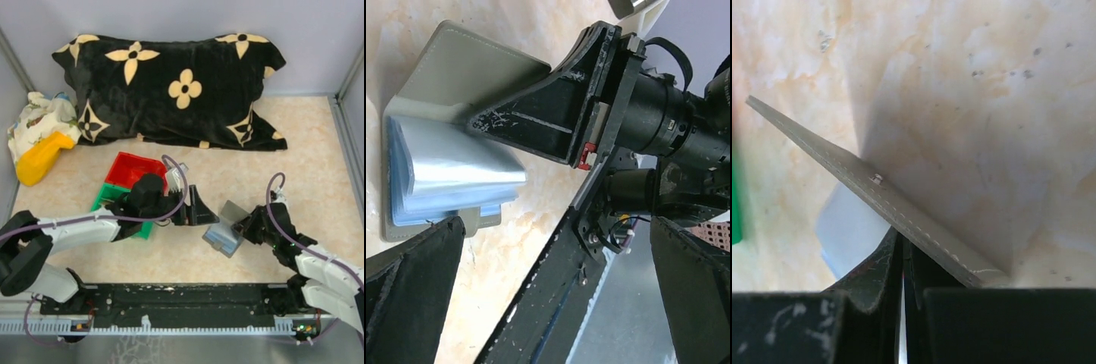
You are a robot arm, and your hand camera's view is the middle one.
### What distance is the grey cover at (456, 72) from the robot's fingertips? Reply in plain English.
The straight-line distance between the gripper tips and the grey cover at (456, 72) is 12.2 cm.

